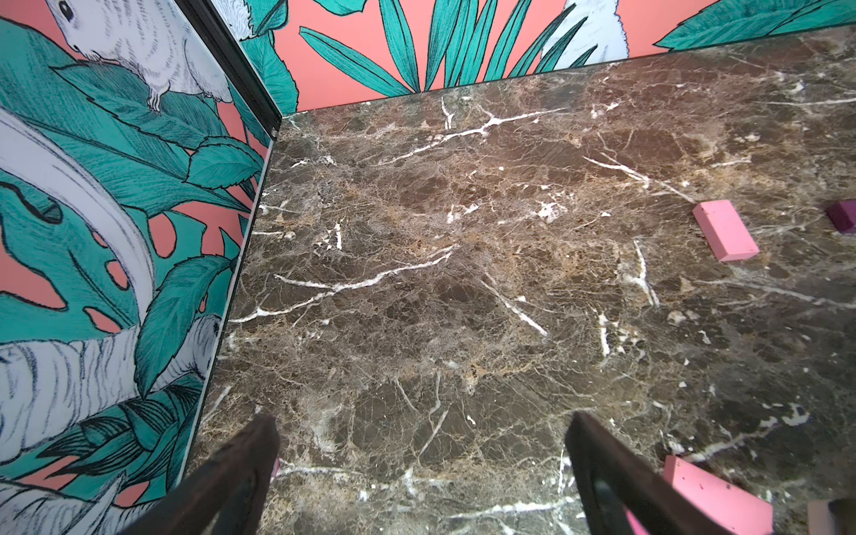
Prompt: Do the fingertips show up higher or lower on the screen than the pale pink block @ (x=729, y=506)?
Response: higher

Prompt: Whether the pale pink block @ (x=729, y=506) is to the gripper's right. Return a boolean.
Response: true

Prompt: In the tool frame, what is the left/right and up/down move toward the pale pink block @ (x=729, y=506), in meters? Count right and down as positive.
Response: (0.225, 0.160)

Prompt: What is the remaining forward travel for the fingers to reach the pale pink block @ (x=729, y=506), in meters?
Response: 0.056

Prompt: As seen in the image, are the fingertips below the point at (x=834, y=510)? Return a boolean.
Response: false

